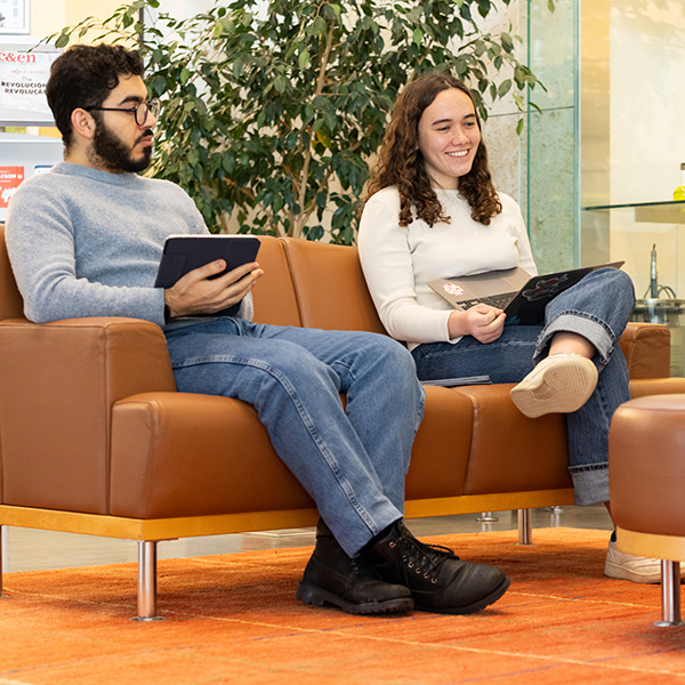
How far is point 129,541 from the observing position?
6522mm

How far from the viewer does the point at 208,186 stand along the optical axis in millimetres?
7840

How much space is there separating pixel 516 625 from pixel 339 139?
4.27 m

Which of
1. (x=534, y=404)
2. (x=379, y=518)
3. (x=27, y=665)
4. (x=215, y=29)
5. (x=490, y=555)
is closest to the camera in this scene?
(x=27, y=665)

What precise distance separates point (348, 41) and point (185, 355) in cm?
331

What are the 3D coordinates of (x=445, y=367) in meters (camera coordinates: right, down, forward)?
(0.25, 0.06, 5.20)

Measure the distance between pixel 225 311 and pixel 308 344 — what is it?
195 mm

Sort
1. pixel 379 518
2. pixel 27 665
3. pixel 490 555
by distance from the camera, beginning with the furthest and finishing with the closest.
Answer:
pixel 490 555, pixel 379 518, pixel 27 665

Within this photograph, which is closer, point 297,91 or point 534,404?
point 534,404

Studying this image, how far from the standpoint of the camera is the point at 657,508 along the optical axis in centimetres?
334

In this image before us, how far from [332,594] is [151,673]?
0.99 m

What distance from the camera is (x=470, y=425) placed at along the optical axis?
4757 mm

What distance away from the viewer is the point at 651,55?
7952 mm

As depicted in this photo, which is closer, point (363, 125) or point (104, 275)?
point (104, 275)

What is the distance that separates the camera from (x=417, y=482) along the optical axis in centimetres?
459

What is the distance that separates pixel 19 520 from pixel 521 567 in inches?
54.4

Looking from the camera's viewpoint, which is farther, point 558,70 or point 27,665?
point 558,70

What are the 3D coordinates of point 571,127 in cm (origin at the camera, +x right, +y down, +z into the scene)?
(86, -80, 819)

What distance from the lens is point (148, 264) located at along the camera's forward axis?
4.50 meters

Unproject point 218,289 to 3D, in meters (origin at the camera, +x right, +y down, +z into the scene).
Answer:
(-0.24, -0.10, 4.19)

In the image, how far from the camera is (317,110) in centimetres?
730

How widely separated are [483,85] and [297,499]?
3.59 metres

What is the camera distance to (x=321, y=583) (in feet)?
13.3
